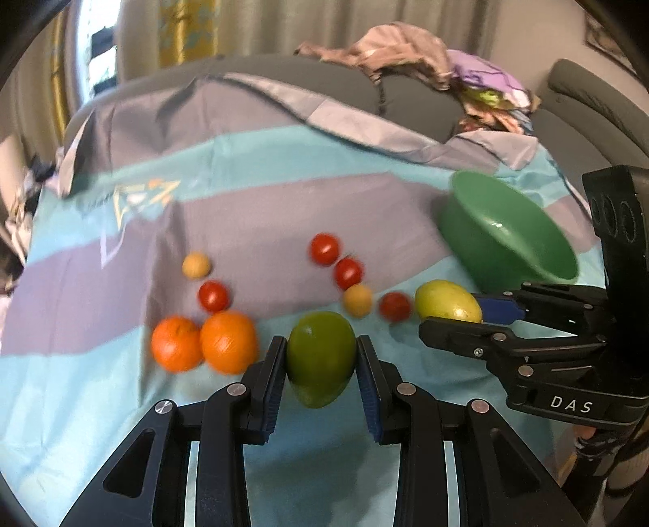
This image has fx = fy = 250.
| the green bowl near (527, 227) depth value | 28.0 centimeters |
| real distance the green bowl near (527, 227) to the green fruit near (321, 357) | 37.6 centimeters |
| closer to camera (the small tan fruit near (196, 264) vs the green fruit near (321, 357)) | the green fruit |
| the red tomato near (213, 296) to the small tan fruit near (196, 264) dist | 4.3 centimeters |
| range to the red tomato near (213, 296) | 18.8 centimeters |
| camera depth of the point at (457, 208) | 21.8 centimeters |
